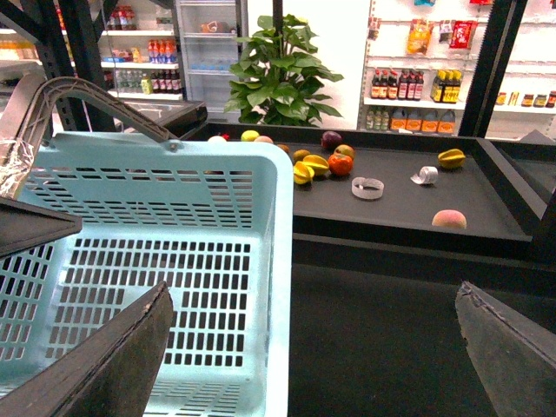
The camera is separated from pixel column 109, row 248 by 501 millimetres.
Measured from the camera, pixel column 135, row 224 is 498 millimetres away.
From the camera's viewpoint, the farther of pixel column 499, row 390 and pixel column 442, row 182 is pixel column 442, row 182.
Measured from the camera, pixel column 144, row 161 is 370 millimetres away.
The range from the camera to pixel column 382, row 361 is 581 millimetres.
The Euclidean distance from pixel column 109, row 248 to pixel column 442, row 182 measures 1023 millimetres.
